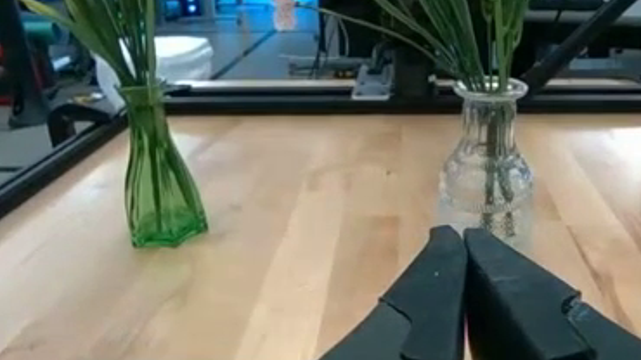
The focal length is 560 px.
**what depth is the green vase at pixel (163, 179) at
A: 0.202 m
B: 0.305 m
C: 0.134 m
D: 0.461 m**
D

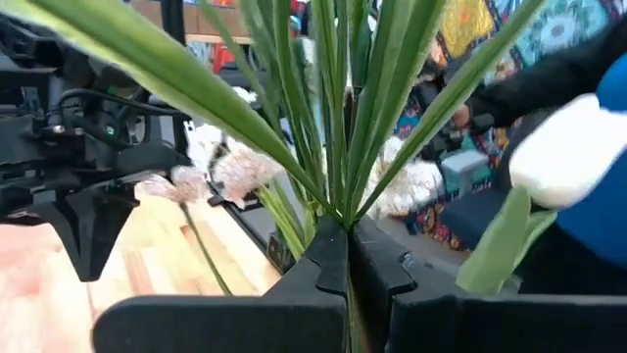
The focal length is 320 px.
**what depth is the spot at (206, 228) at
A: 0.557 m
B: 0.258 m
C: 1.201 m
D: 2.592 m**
A

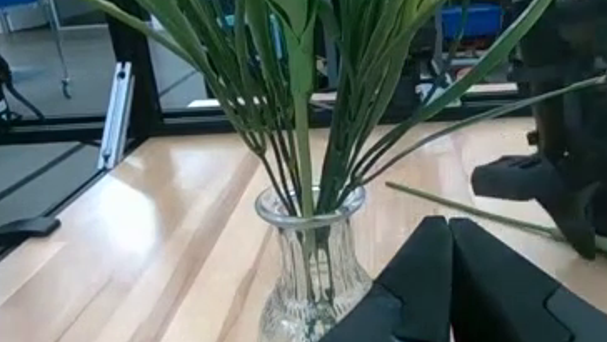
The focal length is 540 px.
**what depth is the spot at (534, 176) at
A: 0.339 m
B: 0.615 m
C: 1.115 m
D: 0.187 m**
A

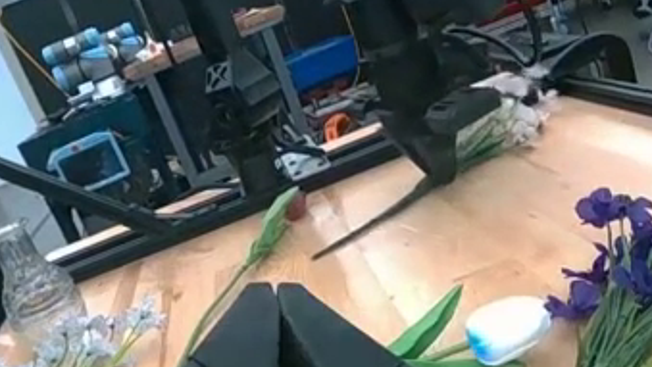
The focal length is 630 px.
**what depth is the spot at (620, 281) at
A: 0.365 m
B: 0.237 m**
A

